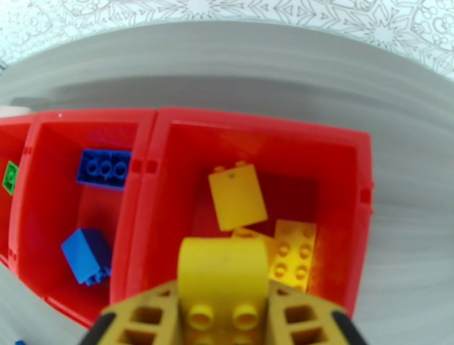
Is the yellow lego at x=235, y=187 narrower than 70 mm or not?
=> Yes
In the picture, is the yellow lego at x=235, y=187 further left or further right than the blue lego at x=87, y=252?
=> Right
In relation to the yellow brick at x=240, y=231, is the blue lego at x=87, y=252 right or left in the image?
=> Left
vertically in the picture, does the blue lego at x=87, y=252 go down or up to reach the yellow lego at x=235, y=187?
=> Up
